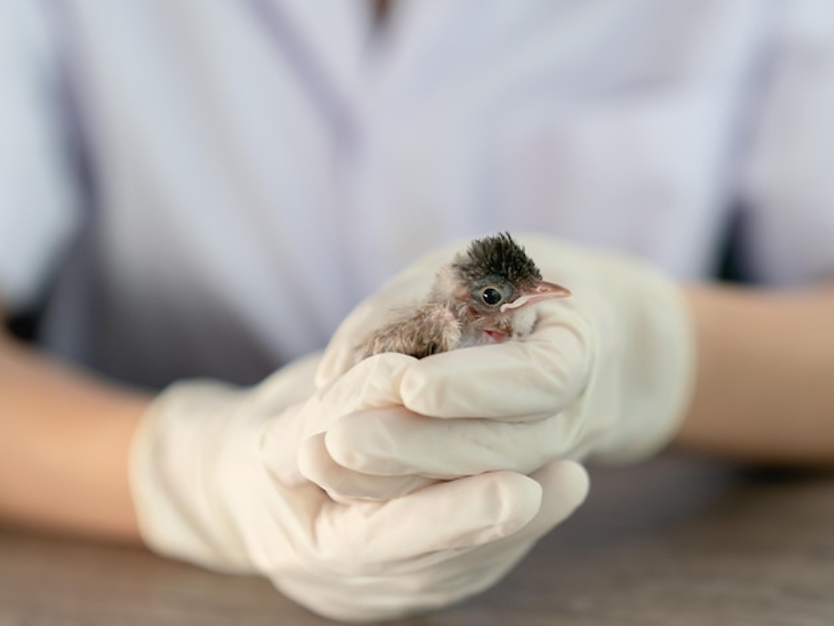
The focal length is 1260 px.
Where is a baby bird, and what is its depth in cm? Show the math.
Position in the image: (470, 303)
Endpoints: (361, 356), (537, 268)
Size in the image = √((537 − 361)² + (356 − 268)²) = 197 px
True size ≈ 5.7 cm
Depth = focal length × true size / size in the image = 1260 × 5.7 / 197 = 36.5 cm
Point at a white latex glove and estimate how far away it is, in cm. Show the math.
Position in the image: (311, 534)
Endpoints: (131, 458), (530, 542)
Size in the image = √((530 − 131)² + (542 − 458)²) = 408 px
True size ≈ 13.0 cm
Depth = focal length × true size / size in the image = 1260 × 13.0 / 408 = 40.1 cm
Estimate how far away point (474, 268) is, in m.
0.37
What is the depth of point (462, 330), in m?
0.37
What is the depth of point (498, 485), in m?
0.35
